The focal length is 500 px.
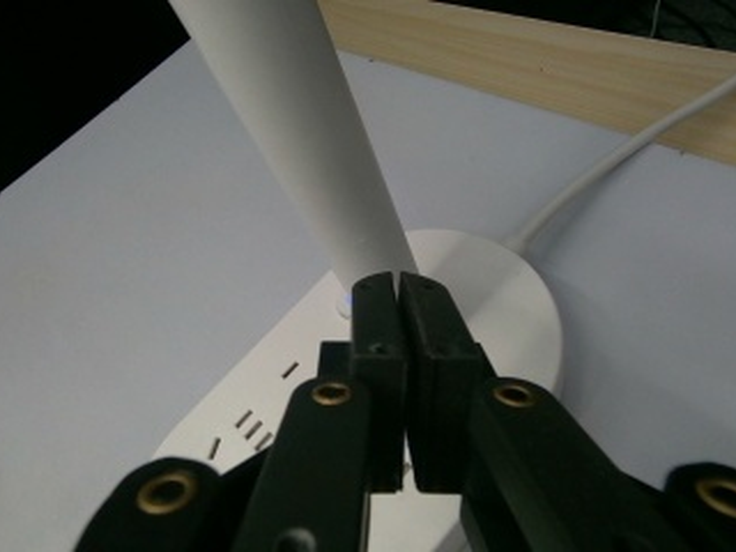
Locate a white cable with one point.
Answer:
(652, 132)

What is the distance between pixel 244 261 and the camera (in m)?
0.27

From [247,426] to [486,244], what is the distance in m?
0.11

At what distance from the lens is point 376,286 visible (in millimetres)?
96

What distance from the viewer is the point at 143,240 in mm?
304

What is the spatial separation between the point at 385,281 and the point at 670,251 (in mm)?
152

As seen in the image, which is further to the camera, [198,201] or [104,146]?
[104,146]

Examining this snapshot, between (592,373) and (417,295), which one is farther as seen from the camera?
(592,373)

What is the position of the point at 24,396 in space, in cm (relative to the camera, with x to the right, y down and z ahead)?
(-18.7, 6.6, 26.1)

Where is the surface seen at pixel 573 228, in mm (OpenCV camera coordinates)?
(89, -20, 220)

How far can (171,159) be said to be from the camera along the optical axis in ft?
1.13

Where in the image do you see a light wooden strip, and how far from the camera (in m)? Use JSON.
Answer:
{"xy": [594, 79], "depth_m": 0.291}

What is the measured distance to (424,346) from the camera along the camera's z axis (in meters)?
0.07

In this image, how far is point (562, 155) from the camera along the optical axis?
244 millimetres

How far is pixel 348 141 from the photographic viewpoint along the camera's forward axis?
0.333 ft

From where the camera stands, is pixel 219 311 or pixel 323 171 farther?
pixel 219 311

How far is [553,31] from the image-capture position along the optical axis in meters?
0.33

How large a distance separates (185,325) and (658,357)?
0.691 feet

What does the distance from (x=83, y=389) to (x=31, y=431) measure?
3.3cm
